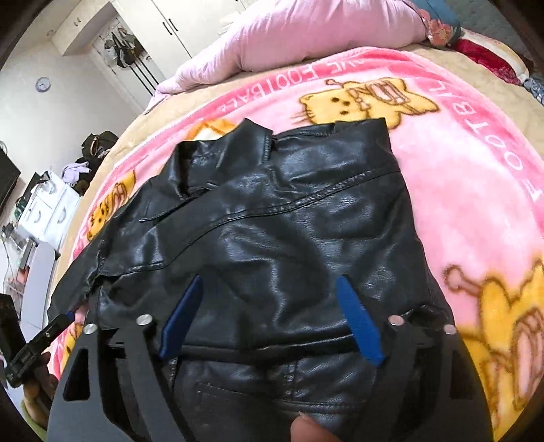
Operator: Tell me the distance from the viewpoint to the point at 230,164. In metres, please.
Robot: 0.235 m, roughly.
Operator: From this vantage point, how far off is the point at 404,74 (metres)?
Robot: 0.259 m from the camera.
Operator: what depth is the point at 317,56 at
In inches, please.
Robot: It's 18.8 in away.
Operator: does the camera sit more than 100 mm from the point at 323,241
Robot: yes
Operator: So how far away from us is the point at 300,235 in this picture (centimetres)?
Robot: Looks like 15.0 cm.
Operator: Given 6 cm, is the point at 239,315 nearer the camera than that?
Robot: no
